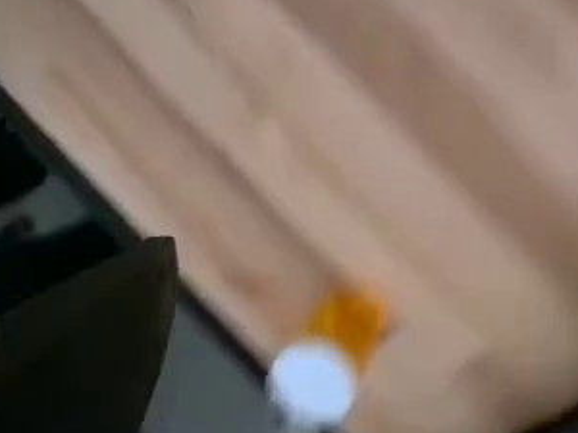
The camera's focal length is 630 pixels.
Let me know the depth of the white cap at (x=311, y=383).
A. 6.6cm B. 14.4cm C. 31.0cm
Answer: C.
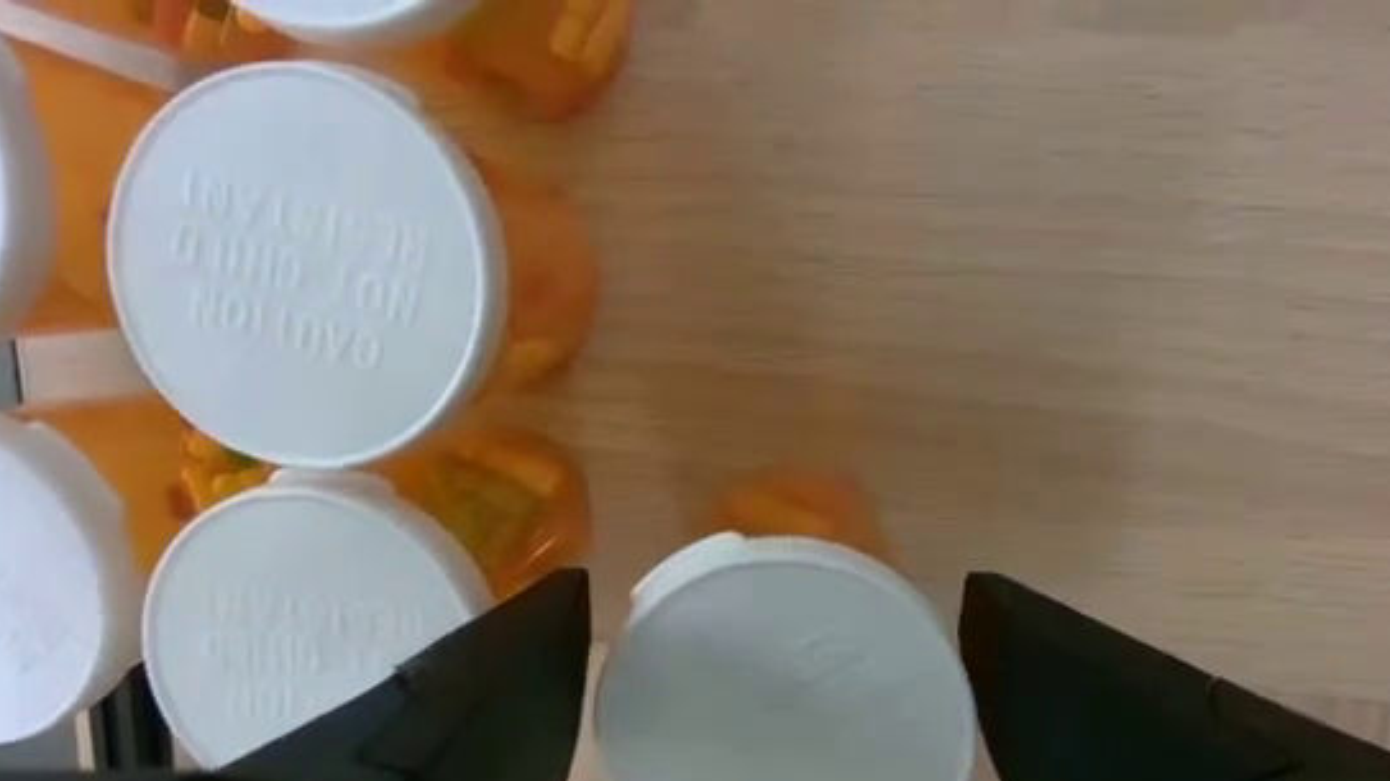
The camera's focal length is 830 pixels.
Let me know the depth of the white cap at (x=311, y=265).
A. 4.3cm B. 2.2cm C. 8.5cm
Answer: C.
